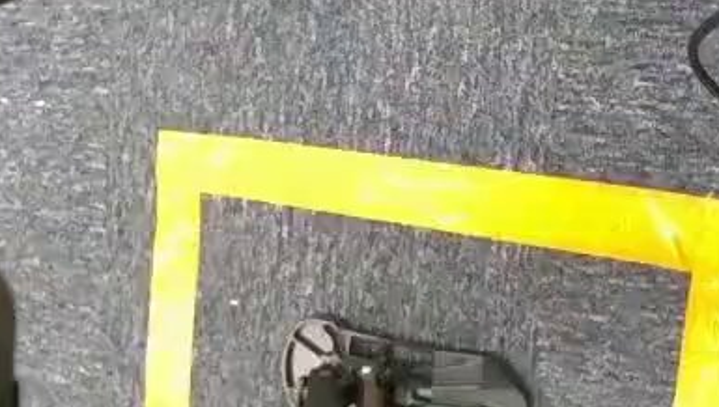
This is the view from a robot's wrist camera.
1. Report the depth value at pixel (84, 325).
96.5 cm
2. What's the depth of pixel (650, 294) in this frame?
63.7 cm
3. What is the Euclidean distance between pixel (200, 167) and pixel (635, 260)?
44.9 cm
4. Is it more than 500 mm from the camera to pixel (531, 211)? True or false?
true
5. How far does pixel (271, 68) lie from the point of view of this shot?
79.2 cm
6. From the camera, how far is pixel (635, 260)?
63.9 cm
